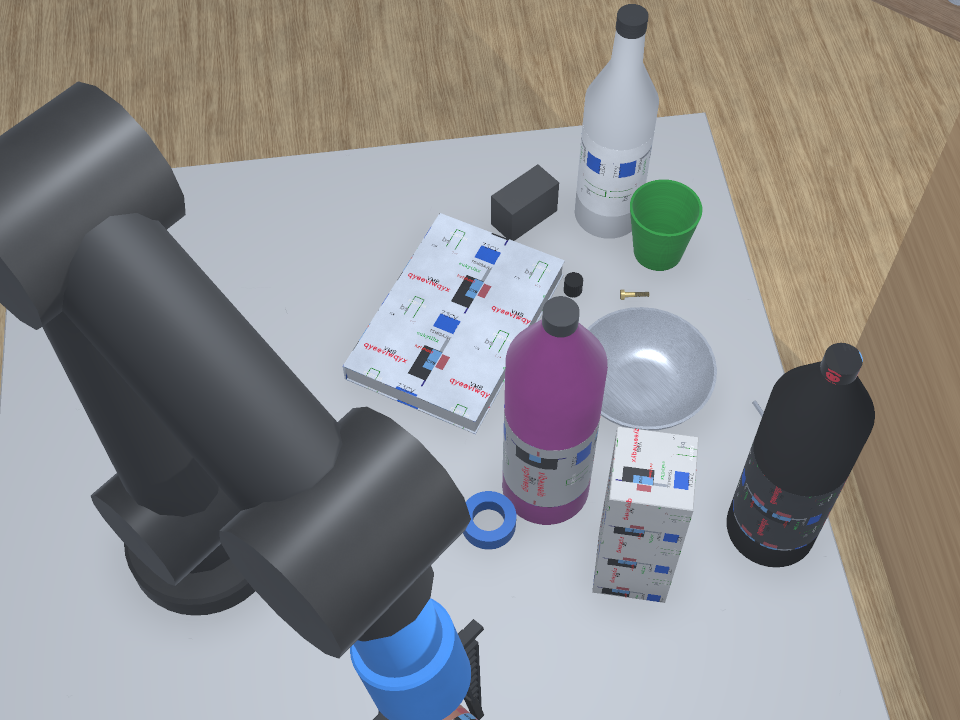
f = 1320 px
Tell me how far into the scene the bottle @ [617, 132] sits, measured from the camera. roughly 4 feet
Is the distance from the camera to pixel [590, 314] greater than the distance to pixel [927, 74]? no
Estimate how far from the lens pixel [506, 643] is. roughly 4 feet
Depth-wise, pixel [178, 637] or the cup @ [664, 217]: which comes first? pixel [178, 637]
